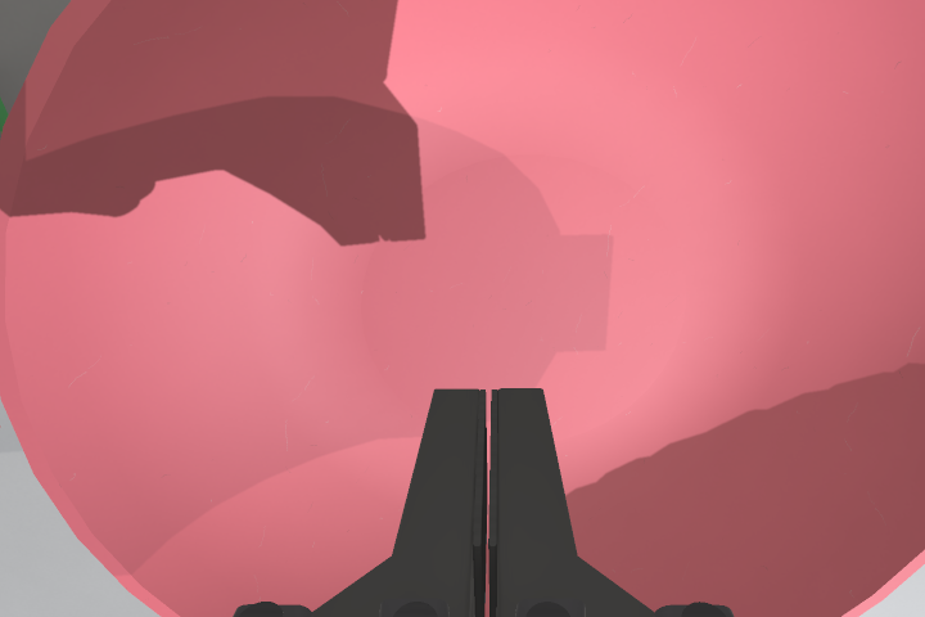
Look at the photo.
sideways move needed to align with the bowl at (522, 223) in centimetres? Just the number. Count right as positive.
0.6
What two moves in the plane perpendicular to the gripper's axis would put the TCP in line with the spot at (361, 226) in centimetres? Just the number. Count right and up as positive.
(-2.6, 2.4)
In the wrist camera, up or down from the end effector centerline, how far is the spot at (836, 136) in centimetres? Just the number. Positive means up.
4.3
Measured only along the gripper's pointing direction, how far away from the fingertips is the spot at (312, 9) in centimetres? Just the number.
2.1
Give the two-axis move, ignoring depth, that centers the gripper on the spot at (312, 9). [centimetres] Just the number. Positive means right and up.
(-2.6, 6.3)
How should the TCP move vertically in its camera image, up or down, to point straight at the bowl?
up
